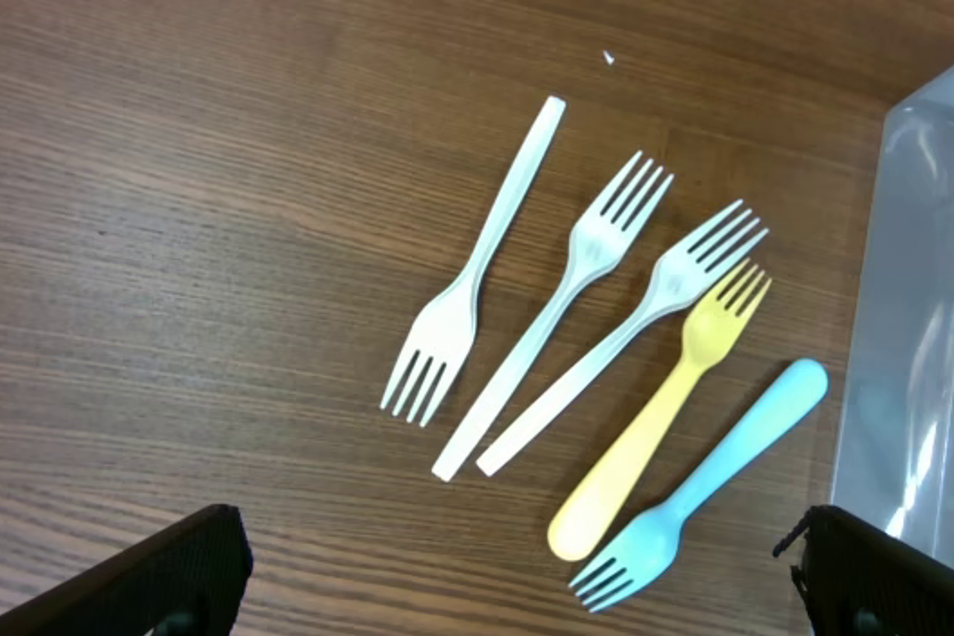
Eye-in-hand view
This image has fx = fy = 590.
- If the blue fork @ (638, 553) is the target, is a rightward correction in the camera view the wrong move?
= no
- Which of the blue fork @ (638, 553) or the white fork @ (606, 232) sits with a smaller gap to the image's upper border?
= the white fork
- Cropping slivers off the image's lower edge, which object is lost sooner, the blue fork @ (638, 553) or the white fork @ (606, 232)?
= the blue fork
